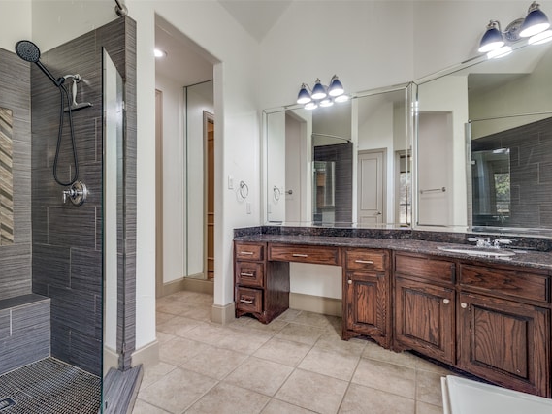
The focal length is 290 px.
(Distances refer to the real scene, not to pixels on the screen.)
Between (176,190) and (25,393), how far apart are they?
241cm

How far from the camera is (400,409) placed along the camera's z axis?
1.54 metres

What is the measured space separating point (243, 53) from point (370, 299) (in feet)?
8.56

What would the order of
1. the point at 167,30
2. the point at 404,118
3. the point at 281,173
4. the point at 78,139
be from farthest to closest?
the point at 281,173 → the point at 404,118 → the point at 167,30 → the point at 78,139

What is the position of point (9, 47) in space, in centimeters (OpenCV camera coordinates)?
(-188, -112, 197)

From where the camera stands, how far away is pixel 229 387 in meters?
1.70

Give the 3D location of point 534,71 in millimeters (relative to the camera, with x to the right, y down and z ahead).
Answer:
(1706, -900, 1986)

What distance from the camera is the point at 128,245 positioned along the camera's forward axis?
5.78ft

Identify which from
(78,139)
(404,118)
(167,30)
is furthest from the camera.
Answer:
(404,118)

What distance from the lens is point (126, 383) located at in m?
1.65

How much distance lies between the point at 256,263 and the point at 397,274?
1182mm

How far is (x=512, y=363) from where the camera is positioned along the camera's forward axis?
5.29ft

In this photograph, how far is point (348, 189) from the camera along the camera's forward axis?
2.80 meters

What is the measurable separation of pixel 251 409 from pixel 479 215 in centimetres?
206

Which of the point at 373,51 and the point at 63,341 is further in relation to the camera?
the point at 373,51

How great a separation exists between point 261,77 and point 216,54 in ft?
2.47

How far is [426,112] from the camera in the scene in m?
2.49

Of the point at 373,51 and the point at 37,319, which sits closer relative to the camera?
the point at 37,319

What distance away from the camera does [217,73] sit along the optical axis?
268cm

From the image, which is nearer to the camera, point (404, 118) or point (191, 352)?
point (191, 352)

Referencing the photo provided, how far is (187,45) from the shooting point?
2.38 m

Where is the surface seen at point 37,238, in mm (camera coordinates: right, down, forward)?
(-1723, 231, 2028)

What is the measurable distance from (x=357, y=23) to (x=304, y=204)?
5.84 ft
